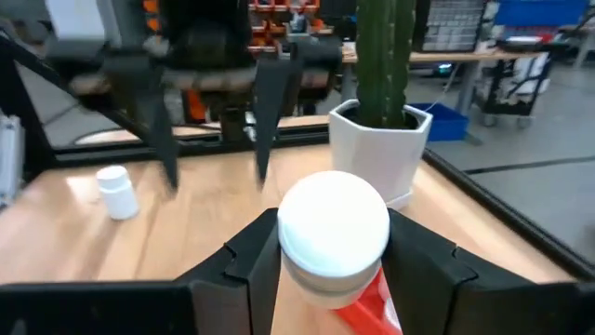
The estimated width of the round cap at pixel (333, 219) is 3 cm.
